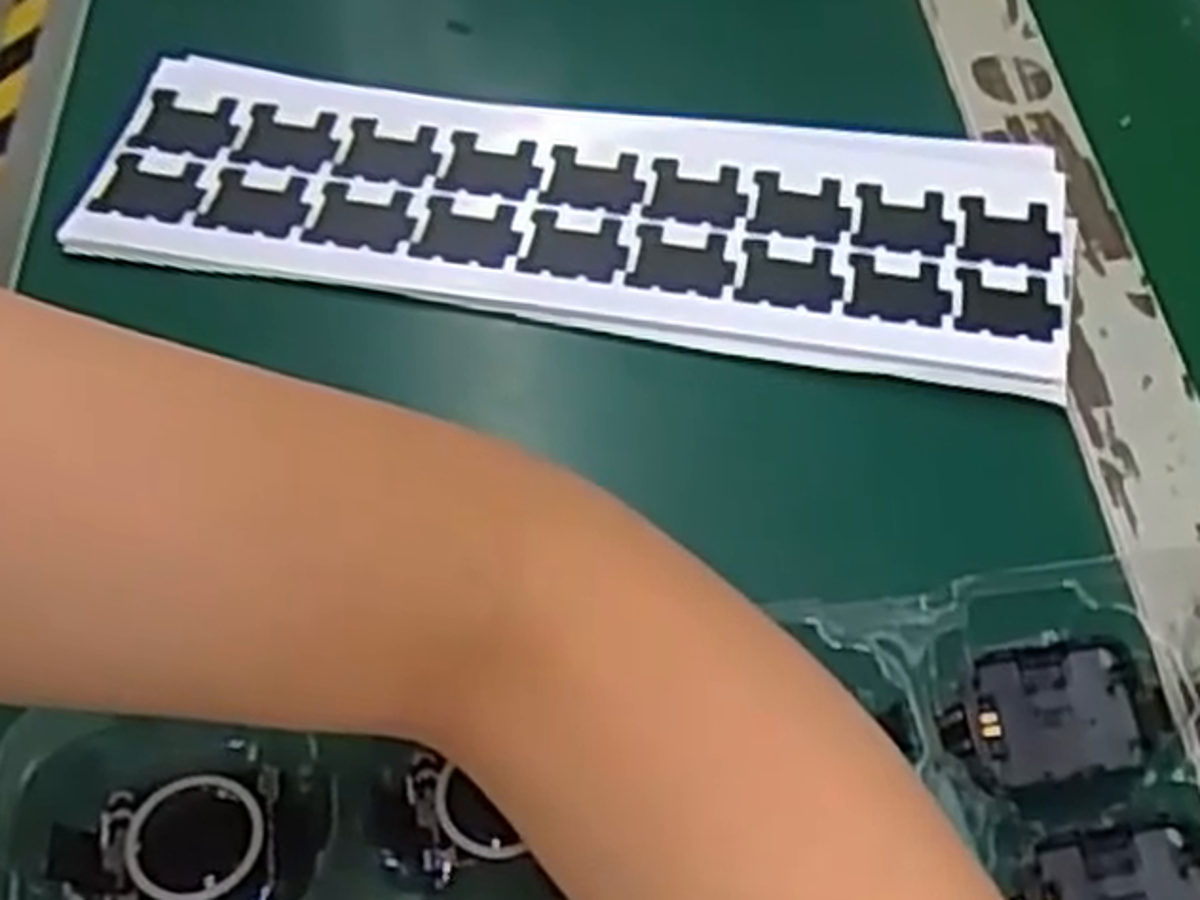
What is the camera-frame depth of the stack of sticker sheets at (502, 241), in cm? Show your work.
Edge pixels: (111, 145), (1072, 286)
True size across the view ≈ 30.3 cm
Size in the image = √((1072 - 111)² + (286 - 145)²) = 971 px
Focal length ≈ 1440 px
Depth = focal length × true size / size in the image = 1440 × 30.3 / 971 = 44.9 cm
